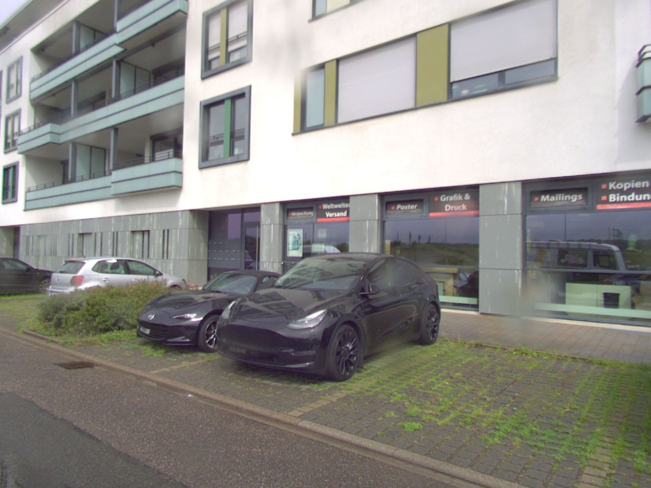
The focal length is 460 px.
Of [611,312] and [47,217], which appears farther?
[47,217]

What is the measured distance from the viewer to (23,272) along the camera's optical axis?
15609 mm

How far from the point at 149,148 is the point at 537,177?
1929 centimetres

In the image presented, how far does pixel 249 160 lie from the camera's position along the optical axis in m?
16.0

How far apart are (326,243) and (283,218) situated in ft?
5.46

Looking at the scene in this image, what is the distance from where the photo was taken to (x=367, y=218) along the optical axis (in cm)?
1327

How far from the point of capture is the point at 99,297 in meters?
8.36

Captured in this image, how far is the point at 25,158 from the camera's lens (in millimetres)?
27971

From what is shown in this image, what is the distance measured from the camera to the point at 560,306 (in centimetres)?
1085

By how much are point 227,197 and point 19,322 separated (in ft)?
27.8

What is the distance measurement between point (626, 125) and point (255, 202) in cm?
1057

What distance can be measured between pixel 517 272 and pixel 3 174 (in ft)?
109

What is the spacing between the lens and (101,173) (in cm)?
2610

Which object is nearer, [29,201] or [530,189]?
[530,189]

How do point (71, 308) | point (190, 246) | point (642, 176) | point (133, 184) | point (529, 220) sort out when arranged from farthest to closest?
point (133, 184)
point (190, 246)
point (529, 220)
point (642, 176)
point (71, 308)

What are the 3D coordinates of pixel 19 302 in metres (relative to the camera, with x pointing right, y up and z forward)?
(-9.72, -1.80, 13.59)

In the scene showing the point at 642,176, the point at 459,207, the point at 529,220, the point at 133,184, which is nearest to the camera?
the point at 642,176

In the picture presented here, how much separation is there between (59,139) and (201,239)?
45.1 ft

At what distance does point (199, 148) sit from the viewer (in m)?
17.6

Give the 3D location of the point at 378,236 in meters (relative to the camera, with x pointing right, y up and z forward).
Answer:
(1.45, 0.20, 13.07)

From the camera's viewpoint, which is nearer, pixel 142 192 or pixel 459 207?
pixel 459 207

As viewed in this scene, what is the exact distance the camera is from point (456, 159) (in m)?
11.9

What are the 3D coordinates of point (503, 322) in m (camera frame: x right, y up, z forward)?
(4.04, -1.76, 11.12)
